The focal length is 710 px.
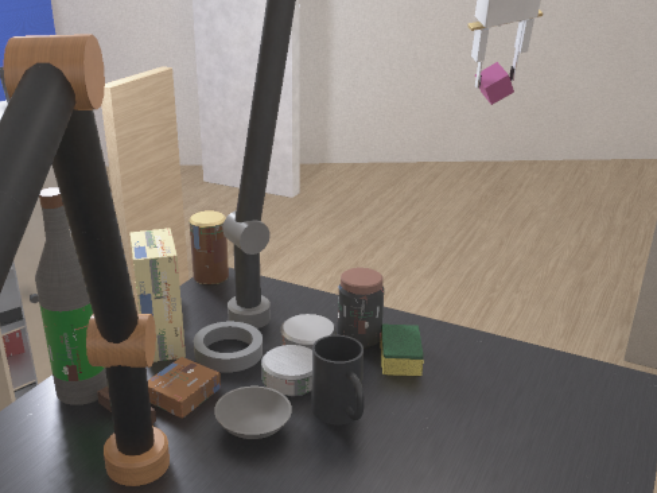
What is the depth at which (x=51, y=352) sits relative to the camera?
3.033 ft

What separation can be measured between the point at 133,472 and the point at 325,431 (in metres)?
0.25

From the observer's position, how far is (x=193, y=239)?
49.07 inches

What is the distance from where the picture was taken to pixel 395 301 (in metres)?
2.89

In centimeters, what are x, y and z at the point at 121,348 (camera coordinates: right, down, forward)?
(-22.2, 11.0, 74.6)

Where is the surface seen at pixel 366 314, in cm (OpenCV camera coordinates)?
(5.6, 10.1, 107.3)

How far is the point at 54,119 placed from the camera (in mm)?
506

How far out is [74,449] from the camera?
34.31 inches

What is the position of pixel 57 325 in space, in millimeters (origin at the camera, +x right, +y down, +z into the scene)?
(-354, 103, 898)

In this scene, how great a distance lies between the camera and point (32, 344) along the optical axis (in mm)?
1956

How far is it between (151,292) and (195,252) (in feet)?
0.84

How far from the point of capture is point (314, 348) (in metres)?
0.93

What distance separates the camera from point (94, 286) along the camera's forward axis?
2.262ft

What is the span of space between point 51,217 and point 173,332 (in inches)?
10.64

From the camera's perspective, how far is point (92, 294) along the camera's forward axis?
2.301 feet
